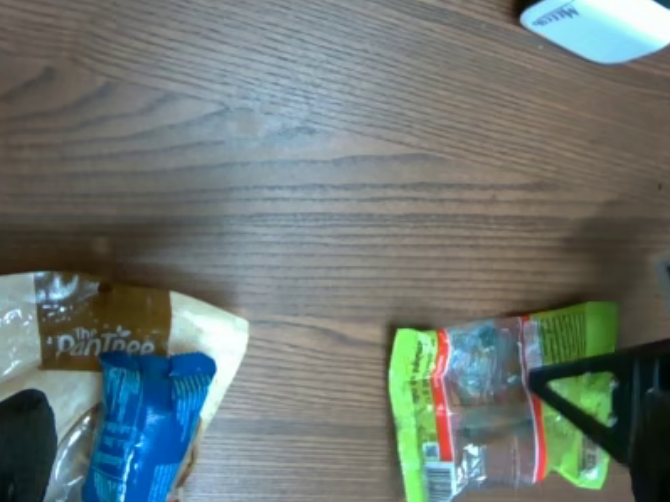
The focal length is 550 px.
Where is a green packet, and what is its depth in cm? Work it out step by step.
Pixel: (483, 438)
Edges: (498, 319), (521, 485)
Apparent span = √((521 - 498)² + (485 - 319)²) = 168 px
Physical span ≈ 13.0 cm
Depth = focal length · physical span / apparent span = 550 · 13.0 / 168 = 42.6 cm
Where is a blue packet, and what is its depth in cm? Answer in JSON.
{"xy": [154, 384], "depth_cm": 26.1}
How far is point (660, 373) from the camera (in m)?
0.306
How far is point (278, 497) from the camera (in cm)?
37.2
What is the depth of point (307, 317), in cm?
35.6
